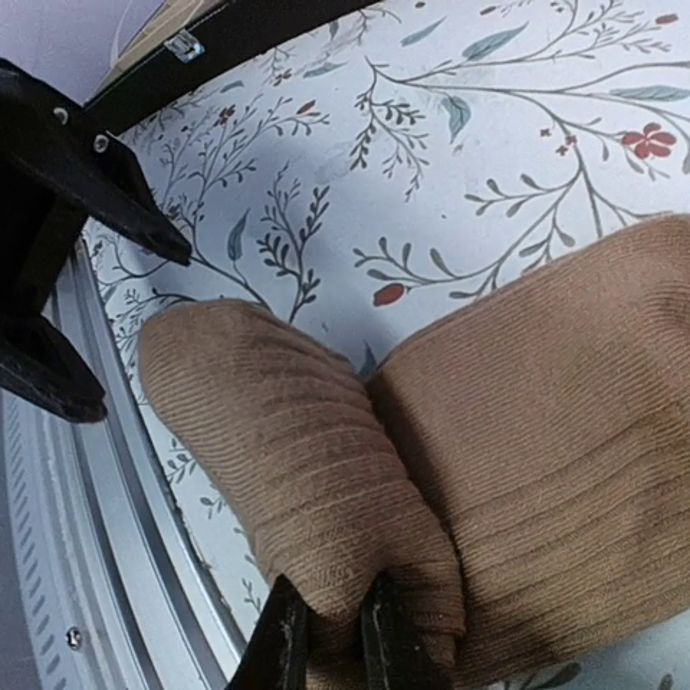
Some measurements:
1. which direction should the robot hand go, and how much, to face the brown knit at (588,423) straight on
Round it. Reply in plain English.
To aim the arm at the brown knit at (588,423), jog it 5 centimeters right and 4 centimeters up.
2. How far forward, along the gripper's axis, is the brown knit at (588,423) from the tips of the jaws? Round it. Reply in plain English.
The gripper's remaining advance to be level with the brown knit at (588,423) is 1 centimeter.
